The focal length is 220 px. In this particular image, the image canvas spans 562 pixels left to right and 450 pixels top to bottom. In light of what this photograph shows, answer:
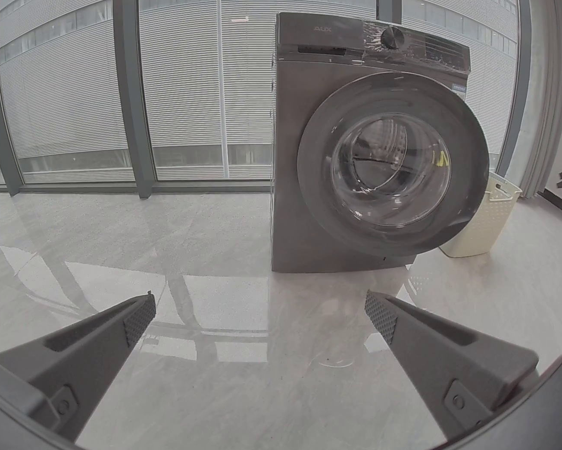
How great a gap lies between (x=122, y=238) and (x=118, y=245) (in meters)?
0.05

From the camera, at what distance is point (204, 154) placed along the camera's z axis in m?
1.30

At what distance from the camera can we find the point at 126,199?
4.079 feet

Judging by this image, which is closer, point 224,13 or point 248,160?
point 224,13

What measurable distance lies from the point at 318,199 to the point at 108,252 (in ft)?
3.07

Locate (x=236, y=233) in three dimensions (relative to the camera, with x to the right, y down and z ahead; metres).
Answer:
(-0.206, 0.043, 1.049)

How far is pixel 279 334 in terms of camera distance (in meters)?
0.66

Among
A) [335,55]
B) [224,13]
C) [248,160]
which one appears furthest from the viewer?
[248,160]

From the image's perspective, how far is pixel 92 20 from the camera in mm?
678

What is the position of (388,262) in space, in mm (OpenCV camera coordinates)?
(424, 155, 860)

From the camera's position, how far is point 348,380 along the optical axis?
55.0 cm

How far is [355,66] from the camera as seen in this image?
1.481ft

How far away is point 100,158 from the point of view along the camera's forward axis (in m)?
1.22

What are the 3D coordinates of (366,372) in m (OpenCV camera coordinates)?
(0.242, 0.415, 0.568)

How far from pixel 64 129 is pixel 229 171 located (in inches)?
49.92

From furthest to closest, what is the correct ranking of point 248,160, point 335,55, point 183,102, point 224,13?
point 248,160, point 183,102, point 224,13, point 335,55

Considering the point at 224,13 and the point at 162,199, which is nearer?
the point at 224,13

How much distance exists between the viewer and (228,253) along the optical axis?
94.1 centimetres

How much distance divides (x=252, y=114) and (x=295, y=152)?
30.66 inches

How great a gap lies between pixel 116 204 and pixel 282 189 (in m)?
1.18

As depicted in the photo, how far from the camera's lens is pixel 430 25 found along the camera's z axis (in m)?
0.88

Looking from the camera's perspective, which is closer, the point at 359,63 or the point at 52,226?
the point at 359,63

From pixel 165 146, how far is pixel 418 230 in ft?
4.55
